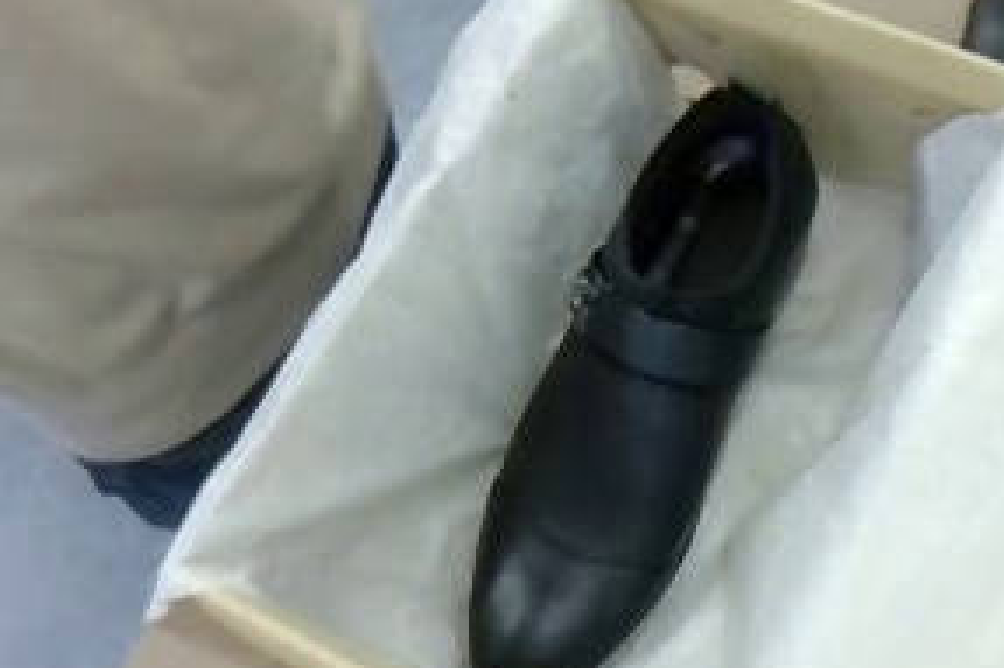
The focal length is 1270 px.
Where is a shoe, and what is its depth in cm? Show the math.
Pixel: (610, 459)
Opposite edges: (548, 367), (723, 437)
Apparent span = sqrt((723 - 548)^2 + (437 - 367)^2) = 188 px
Physical span: about 7.5 cm
Distance from the camera = focal length * physical span / apparent span = 1270 * 7.5 / 188 = 50.7 cm
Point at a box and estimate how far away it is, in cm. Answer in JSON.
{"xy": [865, 89], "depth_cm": 53.4}
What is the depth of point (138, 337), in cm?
67.7
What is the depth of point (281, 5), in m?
0.624
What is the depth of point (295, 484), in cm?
46.0
